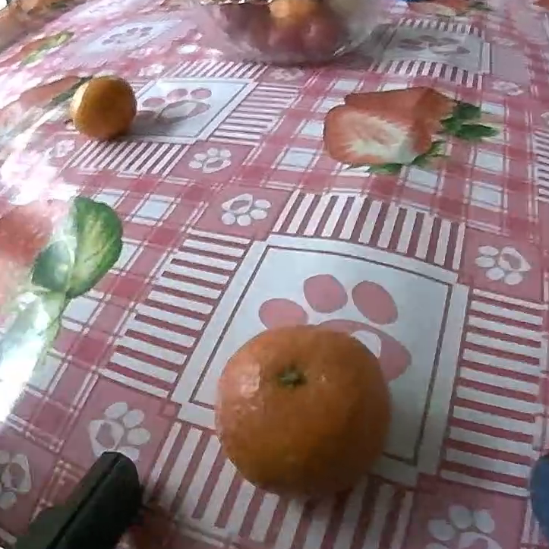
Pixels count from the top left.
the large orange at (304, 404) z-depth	9.1 centimeters
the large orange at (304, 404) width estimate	3.7 centimeters
